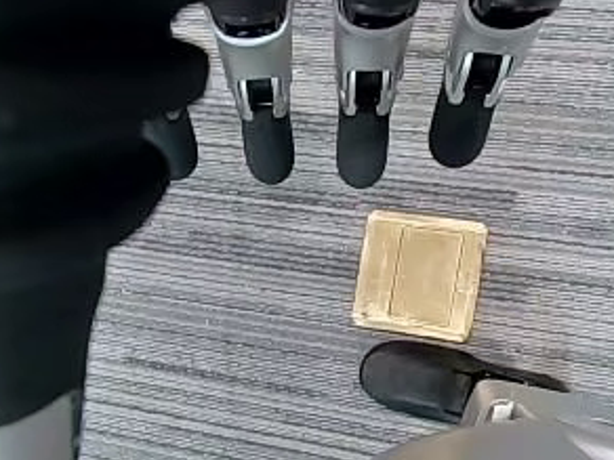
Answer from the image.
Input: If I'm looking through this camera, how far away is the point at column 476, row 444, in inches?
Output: About 7.7 inches
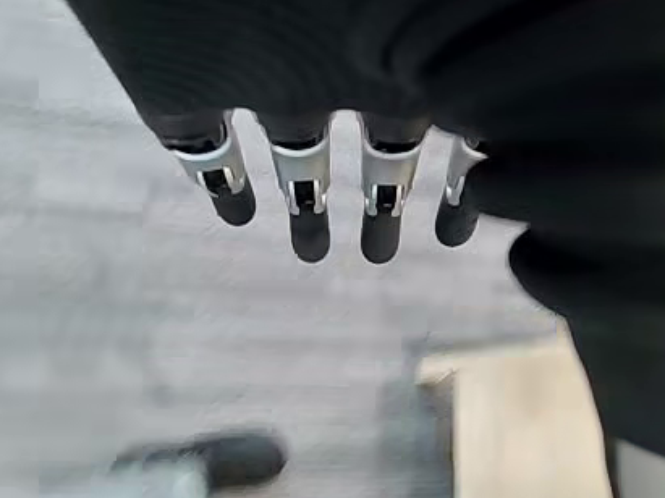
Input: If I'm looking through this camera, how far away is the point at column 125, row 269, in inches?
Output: About 22.3 inches
